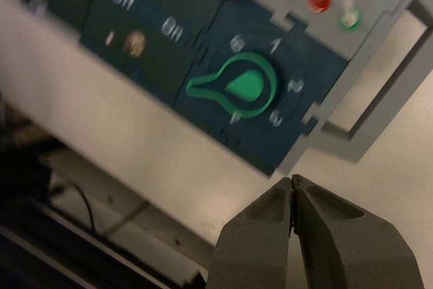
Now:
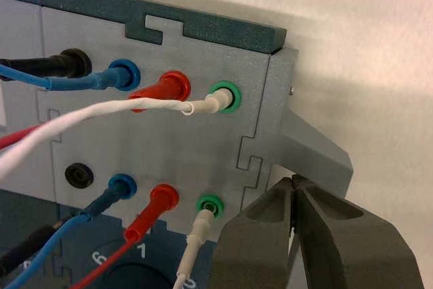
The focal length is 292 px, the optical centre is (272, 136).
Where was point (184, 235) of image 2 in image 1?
[315, 41]
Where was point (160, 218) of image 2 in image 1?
[307, 17]
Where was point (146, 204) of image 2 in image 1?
[300, 4]
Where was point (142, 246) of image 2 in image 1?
[277, 40]
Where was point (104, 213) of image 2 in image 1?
[265, 2]
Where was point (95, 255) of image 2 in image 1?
[234, 40]
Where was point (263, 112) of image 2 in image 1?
out of view
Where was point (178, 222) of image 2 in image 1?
[318, 27]
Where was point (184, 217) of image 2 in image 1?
[324, 24]
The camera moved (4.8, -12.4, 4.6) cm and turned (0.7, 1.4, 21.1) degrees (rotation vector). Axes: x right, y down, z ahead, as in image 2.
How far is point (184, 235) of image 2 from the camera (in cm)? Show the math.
Match in image 1: (315, 41)
Lens distortion: small
Corrected for the turn = (315, 41) rotated by (-0.7, -1.4, -21.1) degrees = (272, 37)
Parallax in y = 37 - 235 = -198 px
Pixels from centre = 37 - 136 = -99 px
Depth = (focal length * move down - pixels from centre * move ahead) / parallax = (292 * (-12.4) - (-99) * 4.6) / (-198) = (-3620.8 - (-455.4)) / (-198) = -3165.4 / (-198) = 16.0 cm
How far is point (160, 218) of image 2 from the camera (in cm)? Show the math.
Match in image 1: (307, 17)
Lens distortion: small
Corrected for the turn = (307, 17) rotated by (-0.7, -1.4, -21.1) degrees = (256, 18)
Parallax in y = 18 - 218 = -200 px
Pixels from centre = 18 - 136 = -118 px
Depth = (focal length * move down - pixels from centre * move ahead) / parallax = (292 * (-12.4) - (-118) * 4.6) / (-200) = (-3620.8 - (-542.8)) / (-200) = -3078 / (-200) = 15.4 cm
